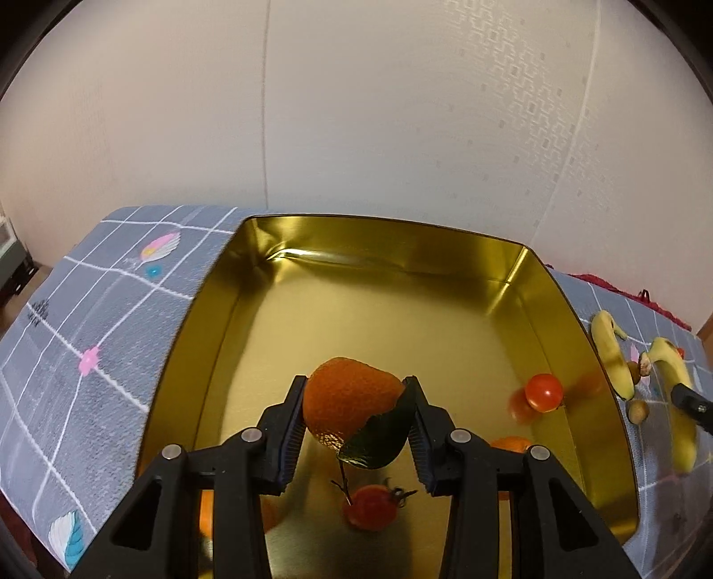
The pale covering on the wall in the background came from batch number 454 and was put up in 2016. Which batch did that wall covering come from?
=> Batch number 454
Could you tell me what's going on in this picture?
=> A black gripper holds a tangerine with a green leaf above a gold tray containing more fruit and small tomatoes, with bananas lying on the patterned cloth to the right.
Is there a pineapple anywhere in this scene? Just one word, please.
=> No
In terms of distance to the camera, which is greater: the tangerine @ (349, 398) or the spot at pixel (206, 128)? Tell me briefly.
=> The spot at pixel (206, 128) lies farther out.
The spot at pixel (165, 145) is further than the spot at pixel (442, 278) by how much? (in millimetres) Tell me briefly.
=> 48 mm.
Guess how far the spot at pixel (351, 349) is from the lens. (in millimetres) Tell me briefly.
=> It's 190 mm away.
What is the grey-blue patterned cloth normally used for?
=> Covering a table
